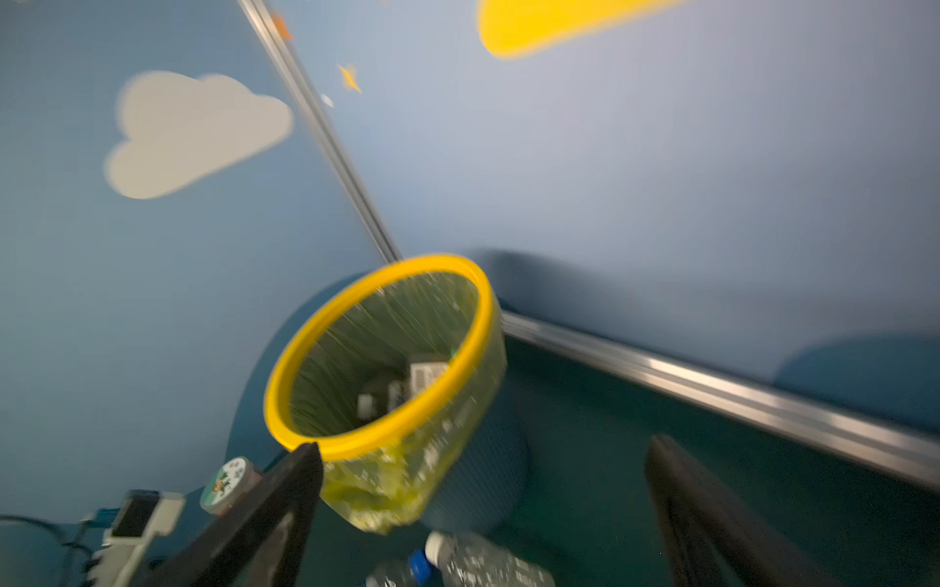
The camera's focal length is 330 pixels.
I want to know the distance between the gripper fingertips and the bin seen at <422, 306>. Answer: ~41.0 cm
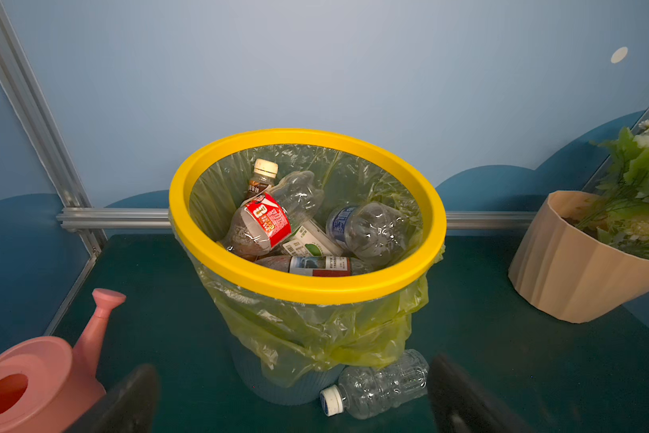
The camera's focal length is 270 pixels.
I want to know the distance between the gripper fingertips and the bin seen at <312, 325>. Answer: ~11.2 cm
